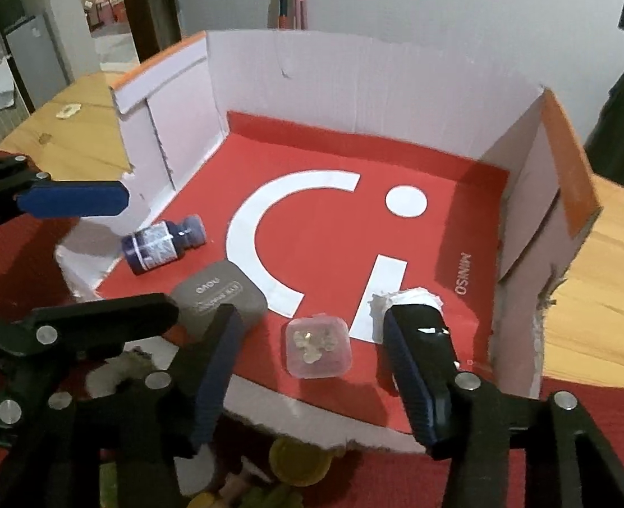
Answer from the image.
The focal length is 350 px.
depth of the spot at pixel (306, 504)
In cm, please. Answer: Somewhere near 14.3 centimeters.
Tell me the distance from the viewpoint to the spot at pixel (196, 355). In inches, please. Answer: Its depth is about 3.4 inches.
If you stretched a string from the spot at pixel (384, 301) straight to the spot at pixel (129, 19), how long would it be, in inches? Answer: It's about 35.2 inches.
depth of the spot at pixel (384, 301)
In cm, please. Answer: Roughly 20.9 centimeters.
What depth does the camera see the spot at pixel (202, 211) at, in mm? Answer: The camera is 261 millimeters from the spot at pixel (202, 211).
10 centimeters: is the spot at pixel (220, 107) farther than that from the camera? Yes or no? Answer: yes
